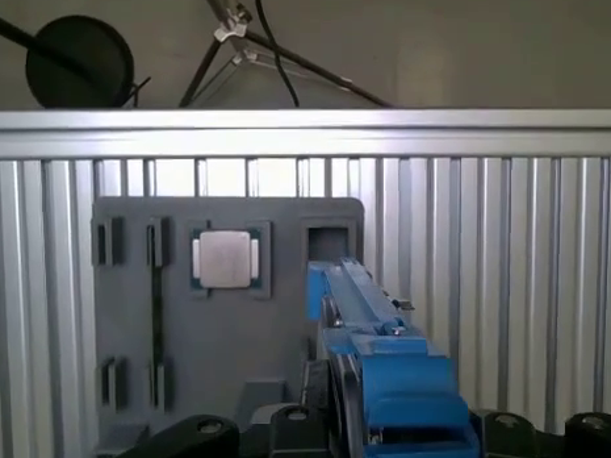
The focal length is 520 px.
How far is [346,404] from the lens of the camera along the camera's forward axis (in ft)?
0.354

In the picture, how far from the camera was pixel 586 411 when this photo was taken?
41.4 centimetres

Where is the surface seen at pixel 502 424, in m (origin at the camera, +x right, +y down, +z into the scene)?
(0.038, 0.038, 0.098)

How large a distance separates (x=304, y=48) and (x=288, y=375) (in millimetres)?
946

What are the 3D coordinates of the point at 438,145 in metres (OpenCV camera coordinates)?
(0.104, -0.065, 0.398)

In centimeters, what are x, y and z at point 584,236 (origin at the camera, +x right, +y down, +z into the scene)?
(22.3, 0.6, 40.3)

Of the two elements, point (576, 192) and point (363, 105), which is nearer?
point (576, 192)

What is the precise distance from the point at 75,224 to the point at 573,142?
39.6 cm

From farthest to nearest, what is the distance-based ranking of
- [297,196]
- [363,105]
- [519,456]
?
[363,105]
[297,196]
[519,456]

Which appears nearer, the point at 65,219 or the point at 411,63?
the point at 65,219

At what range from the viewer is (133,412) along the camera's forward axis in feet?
1.337

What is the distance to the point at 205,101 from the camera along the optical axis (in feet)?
3.757

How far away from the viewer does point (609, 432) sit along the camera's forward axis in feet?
0.317

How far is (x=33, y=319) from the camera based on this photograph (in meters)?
0.411

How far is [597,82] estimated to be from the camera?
3.918ft

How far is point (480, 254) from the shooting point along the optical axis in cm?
40.7

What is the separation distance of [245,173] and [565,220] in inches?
10.11

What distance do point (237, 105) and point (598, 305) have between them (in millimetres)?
898

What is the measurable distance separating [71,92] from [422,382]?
1252 mm

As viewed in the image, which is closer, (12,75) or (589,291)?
(589,291)

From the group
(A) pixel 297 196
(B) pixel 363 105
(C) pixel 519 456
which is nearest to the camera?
(C) pixel 519 456

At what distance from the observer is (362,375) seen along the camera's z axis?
10.8cm

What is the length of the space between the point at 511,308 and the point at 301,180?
0.196 metres
